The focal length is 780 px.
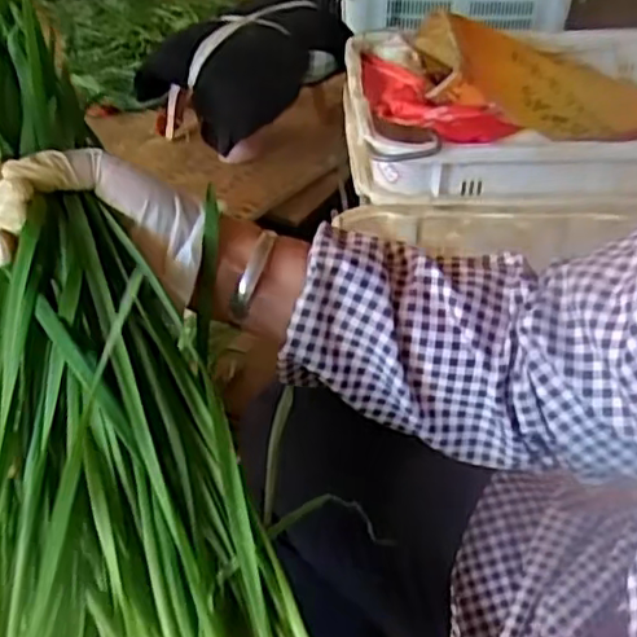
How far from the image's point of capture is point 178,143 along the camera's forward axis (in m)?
1.47

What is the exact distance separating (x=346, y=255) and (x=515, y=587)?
0.26m

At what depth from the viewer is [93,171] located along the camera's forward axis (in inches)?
16.82

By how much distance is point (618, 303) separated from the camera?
0.38 metres

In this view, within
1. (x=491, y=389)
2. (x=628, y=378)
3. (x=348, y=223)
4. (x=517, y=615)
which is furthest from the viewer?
(x=348, y=223)

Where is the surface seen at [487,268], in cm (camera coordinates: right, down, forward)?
(10.1, -3.0, 46.6)

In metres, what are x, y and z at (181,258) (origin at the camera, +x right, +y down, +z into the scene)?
(-0.075, -0.033, 0.428)

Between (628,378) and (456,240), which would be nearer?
(628,378)

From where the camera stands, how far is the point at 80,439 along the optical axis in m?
0.38

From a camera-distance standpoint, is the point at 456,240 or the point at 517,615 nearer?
the point at 517,615

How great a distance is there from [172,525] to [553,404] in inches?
8.23

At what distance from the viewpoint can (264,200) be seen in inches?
54.35

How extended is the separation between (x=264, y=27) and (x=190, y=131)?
0.23 m

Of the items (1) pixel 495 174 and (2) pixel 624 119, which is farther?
(2) pixel 624 119

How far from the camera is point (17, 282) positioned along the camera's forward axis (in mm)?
396

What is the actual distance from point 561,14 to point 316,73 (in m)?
1.20

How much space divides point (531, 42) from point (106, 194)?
1.12 meters

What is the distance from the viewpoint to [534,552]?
20.92 inches

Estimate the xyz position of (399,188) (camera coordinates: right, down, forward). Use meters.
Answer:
(0.115, -0.186, 1.106)

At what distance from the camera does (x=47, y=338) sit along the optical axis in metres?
0.39

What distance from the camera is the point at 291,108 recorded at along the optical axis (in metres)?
1.49

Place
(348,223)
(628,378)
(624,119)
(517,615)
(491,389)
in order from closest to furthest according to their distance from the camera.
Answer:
(628,378) < (491,389) < (517,615) < (348,223) < (624,119)

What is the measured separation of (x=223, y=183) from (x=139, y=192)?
976 mm
